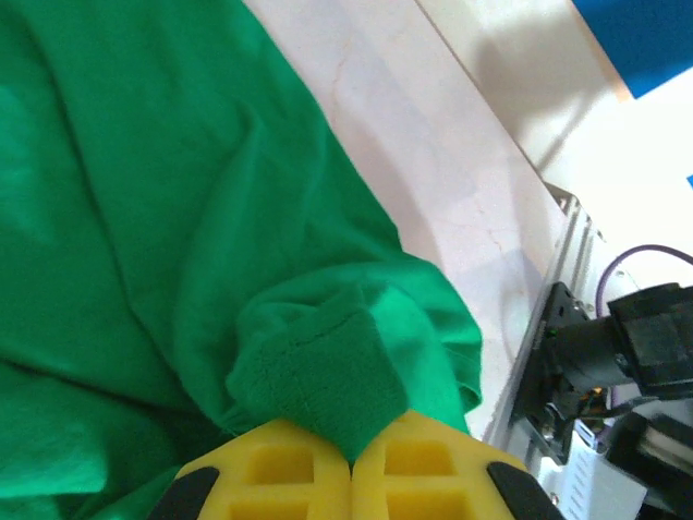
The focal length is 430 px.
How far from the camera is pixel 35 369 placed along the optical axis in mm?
159

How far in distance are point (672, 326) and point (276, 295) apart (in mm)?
303

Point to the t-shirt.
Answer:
[325, 381]

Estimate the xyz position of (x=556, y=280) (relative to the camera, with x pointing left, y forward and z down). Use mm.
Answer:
(-246, 500, 24)

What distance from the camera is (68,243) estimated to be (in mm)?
189

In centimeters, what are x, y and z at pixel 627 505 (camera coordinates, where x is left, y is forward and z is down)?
(-27.7, 41.9, 24.2)

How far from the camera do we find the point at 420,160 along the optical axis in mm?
414

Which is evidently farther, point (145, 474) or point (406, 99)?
point (406, 99)

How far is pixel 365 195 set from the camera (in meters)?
0.34

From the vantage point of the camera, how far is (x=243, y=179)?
0.25 meters

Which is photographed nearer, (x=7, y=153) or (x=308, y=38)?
(x=7, y=153)

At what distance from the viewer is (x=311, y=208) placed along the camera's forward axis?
0.938 ft

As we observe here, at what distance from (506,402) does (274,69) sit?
329 millimetres

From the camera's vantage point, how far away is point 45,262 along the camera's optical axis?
0.593 ft

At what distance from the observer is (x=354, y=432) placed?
7.1 cm

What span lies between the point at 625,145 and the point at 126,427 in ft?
2.14

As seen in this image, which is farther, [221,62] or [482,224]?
[482,224]

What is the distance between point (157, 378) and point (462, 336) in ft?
0.69
